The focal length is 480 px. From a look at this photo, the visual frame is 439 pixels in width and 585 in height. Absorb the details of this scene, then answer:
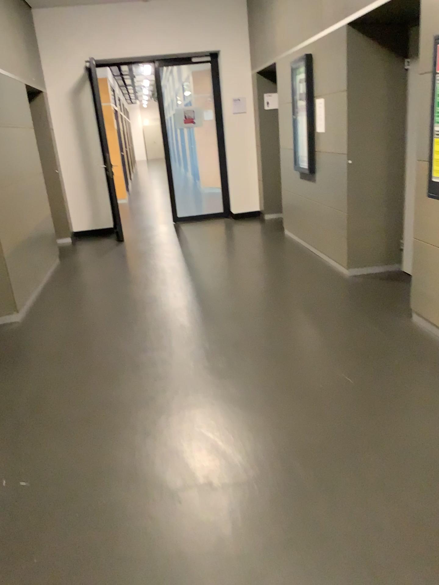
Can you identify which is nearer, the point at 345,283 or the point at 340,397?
the point at 340,397

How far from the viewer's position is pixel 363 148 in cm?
411

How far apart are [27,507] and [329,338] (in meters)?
2.10

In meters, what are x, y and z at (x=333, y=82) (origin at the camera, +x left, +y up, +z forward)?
(-1.00, 1.78, 4.22)

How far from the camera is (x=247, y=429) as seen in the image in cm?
239

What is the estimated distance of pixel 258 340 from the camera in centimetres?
338

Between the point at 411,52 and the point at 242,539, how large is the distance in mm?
3235

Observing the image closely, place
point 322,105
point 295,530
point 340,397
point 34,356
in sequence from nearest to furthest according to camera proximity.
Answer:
point 295,530, point 340,397, point 34,356, point 322,105

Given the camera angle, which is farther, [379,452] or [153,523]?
[379,452]

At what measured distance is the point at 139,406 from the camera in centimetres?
269

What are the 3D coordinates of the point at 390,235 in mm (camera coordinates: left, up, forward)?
(-1567, 461, 4406)

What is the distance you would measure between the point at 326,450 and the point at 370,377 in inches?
28.9

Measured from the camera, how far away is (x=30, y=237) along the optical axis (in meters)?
4.62

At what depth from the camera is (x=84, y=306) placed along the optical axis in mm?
4414

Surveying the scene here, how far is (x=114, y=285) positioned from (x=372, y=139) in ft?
9.09

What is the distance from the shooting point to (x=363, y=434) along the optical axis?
2264mm

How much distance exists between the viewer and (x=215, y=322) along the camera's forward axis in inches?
148

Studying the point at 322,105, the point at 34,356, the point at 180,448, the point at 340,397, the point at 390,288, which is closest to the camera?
the point at 180,448

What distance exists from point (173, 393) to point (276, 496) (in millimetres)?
1011

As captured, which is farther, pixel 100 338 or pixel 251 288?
pixel 251 288

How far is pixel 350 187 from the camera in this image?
13.9ft

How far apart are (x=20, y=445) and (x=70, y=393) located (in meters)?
0.51

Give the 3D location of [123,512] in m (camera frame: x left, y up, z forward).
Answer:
(0.38, -0.90, 1.94)
